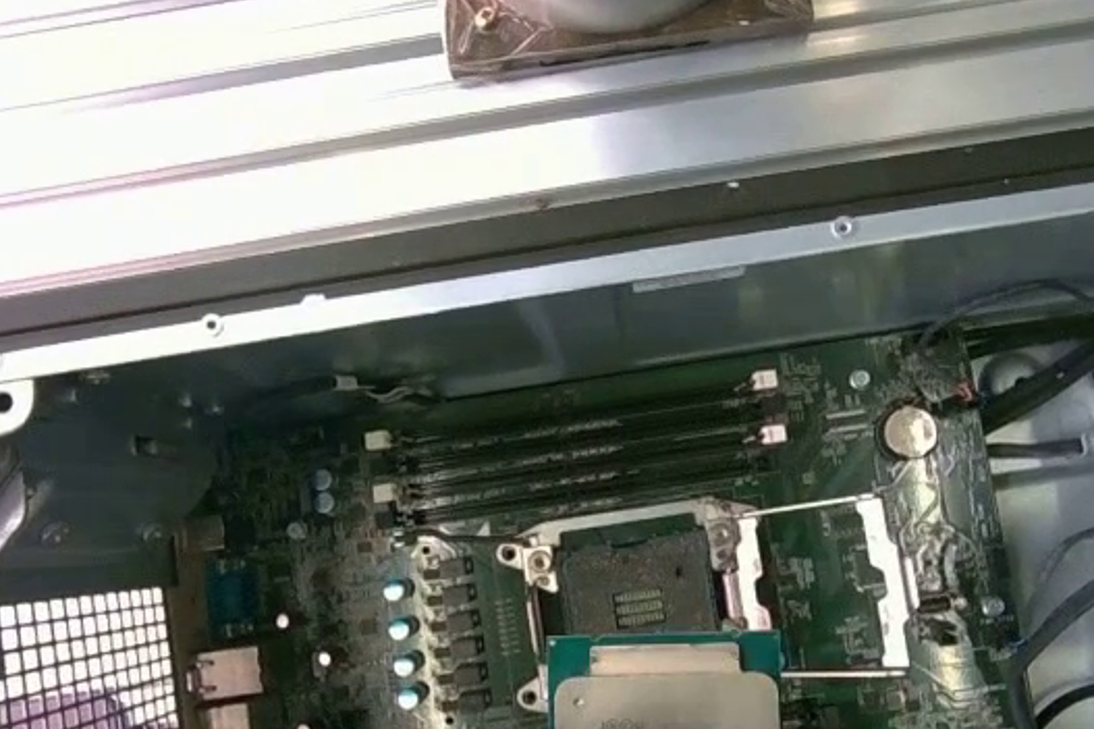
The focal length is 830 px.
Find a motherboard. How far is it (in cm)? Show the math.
Pixel: (389, 557)
Edge pixels: (196, 633), (1007, 598)
Span in pixels = sqrt((1007 - 196)^2 + (633 - 598)^2) = 812 px
Physical span ≈ 30.7 cm
Depth = focal length * physical span / span in pixels = 830 * 30.7 / 812 = 31.4 cm
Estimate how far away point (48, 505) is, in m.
0.207
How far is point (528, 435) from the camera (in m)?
0.324
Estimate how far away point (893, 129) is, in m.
0.349
